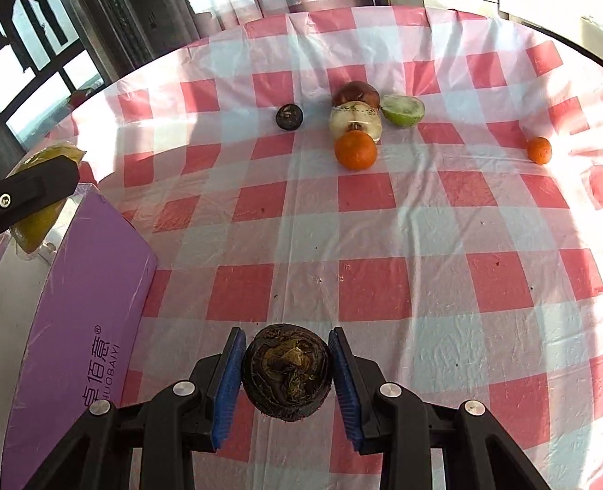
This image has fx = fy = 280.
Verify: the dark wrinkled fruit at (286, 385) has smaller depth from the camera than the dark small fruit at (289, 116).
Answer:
Yes.
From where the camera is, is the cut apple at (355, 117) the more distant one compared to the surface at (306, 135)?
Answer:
No.
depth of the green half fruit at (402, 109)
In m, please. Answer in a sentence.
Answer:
Looking through the camera, the green half fruit at (402, 109) is about 0.321 m away.
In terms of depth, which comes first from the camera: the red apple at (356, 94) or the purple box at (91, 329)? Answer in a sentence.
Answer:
Between the red apple at (356, 94) and the purple box at (91, 329), the lens is nearest to the purple box.
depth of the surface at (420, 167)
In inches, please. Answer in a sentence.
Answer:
From the viewpoint of this photo, the surface at (420, 167) is 11.5 in away.
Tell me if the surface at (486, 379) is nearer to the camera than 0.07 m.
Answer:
No.
